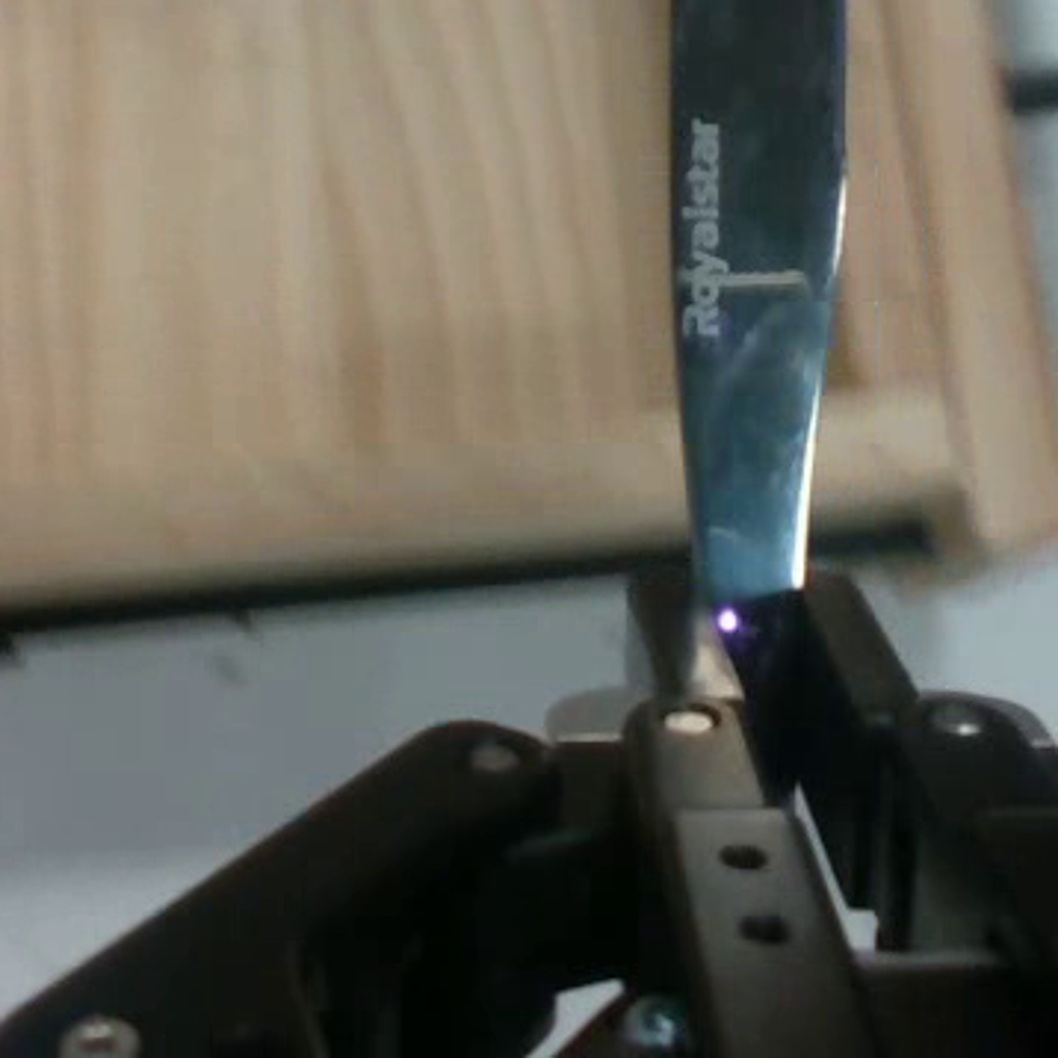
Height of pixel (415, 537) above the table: 95mm
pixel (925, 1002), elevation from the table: 284mm
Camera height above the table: 398mm
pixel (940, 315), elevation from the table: 92mm
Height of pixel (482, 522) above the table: 95mm
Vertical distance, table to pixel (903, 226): 90mm
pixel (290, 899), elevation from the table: 281mm
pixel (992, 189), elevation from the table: 91mm
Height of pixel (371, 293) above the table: 0mm
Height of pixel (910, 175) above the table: 91mm
